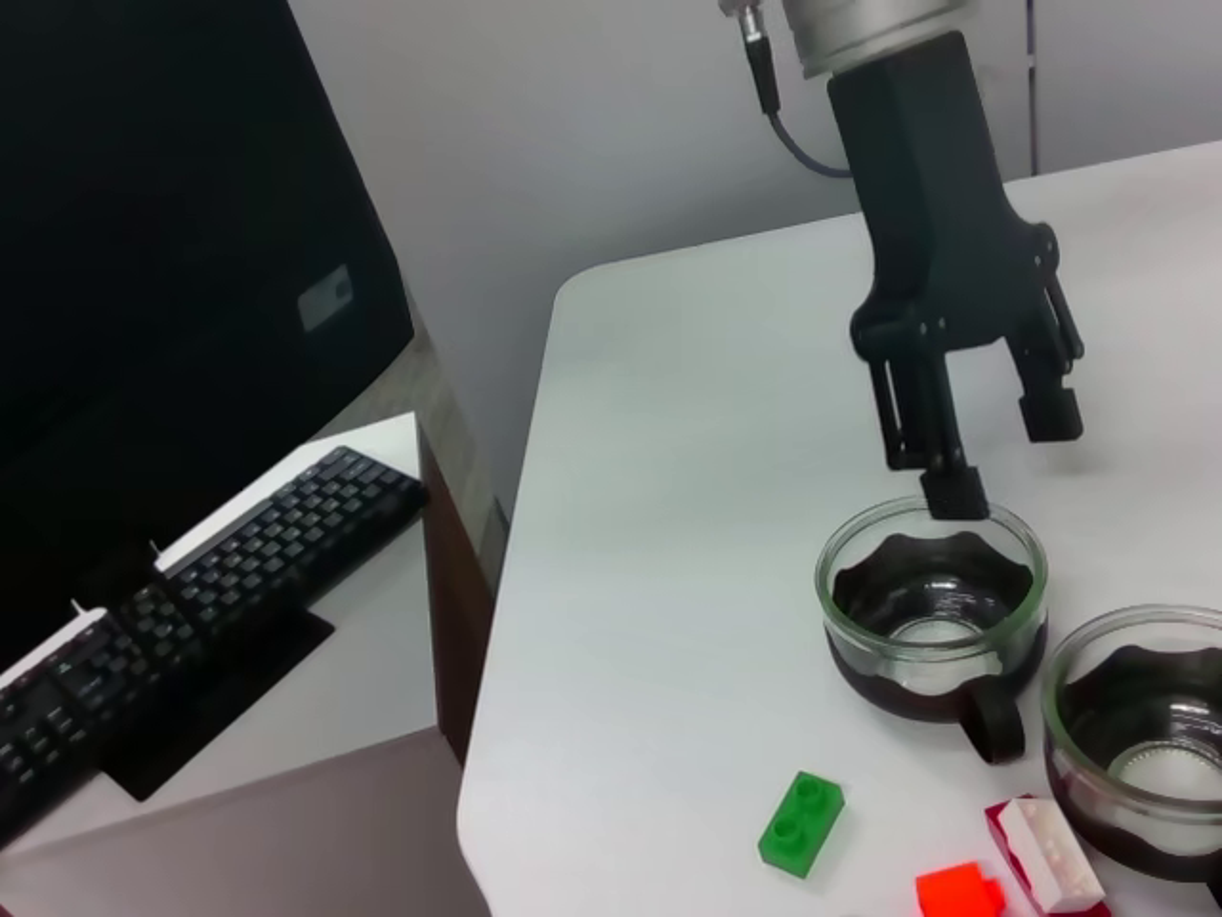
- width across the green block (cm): 1.7
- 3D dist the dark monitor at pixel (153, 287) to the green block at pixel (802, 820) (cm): 54.4
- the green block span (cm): 3.2
